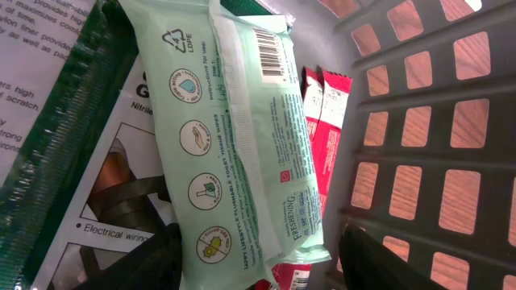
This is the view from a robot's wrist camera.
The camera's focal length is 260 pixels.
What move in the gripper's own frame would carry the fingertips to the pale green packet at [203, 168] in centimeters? left 2.0 / up 2.2 / forward 1.3
